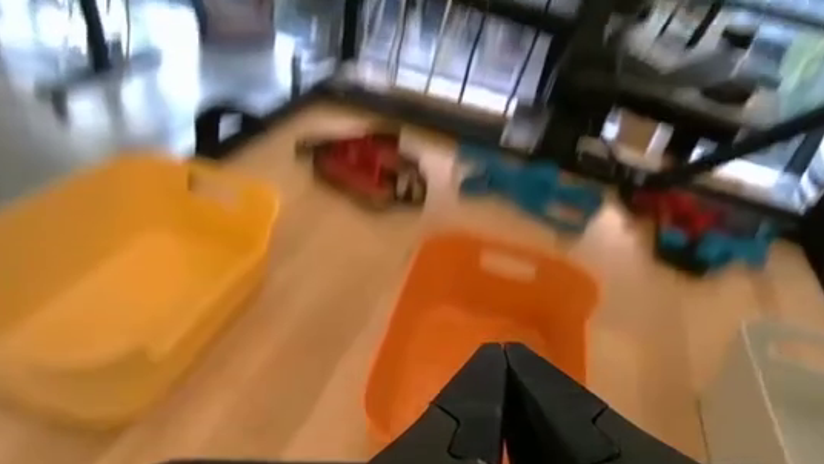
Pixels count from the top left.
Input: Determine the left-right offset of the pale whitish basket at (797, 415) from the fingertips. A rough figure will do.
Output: Estimate: 11 inches to the right.
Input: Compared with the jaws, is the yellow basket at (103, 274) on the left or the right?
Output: It's left for the yellow basket at (103, 274).
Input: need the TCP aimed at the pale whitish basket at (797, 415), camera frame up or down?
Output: Head down to aim at the pale whitish basket at (797, 415).
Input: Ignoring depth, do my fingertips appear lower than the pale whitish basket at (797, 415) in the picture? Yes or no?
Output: No.
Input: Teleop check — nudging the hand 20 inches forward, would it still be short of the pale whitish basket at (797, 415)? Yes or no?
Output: no
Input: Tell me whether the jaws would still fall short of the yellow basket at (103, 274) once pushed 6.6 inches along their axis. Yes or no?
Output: yes
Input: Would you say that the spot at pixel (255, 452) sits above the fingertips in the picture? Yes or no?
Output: No.
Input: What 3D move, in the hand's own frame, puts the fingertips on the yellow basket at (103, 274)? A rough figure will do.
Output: Measured from the fingertips in the gripper's own frame, the yellow basket at (103, 274) lies 11 inches to the left, 3 inches down and 11 inches forward.
